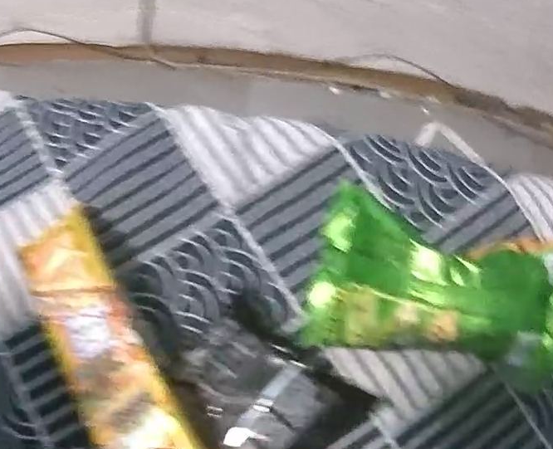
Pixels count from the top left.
depth from camera for the yellow snack box at (x=139, y=420)
I need it in inches. Number only.
7.4
How far is the green packet at (x=438, y=295) from where the picture was taken? I need it in inches. Number only.
8.5
Which one is more in the foreground, the surface at (x=291, y=323) or the surface at (x=35, y=42)?
surface at (x=291, y=323)
Tell me how far into the scene the surface at (x=376, y=46) sits, measured from the camera. I need it in inches. Number only.
31.4
What's the spatial distance between the yellow snack box at (x=139, y=420) and the green packet at (x=438, y=295)? I need it in inches. Number only.
5.4
